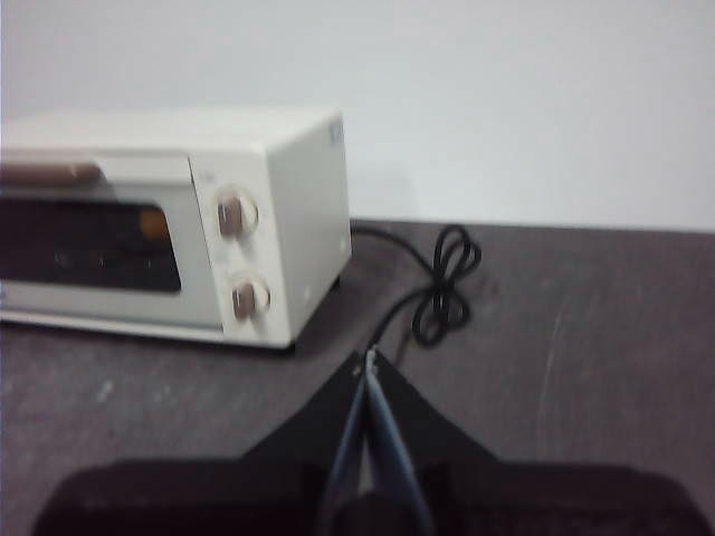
Let me know the depth of pixel (342, 444). 89 millimetres
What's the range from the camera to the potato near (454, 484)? I can't see the potato here.
Please report the distance between the lens and pixel (191, 174). 385 millimetres
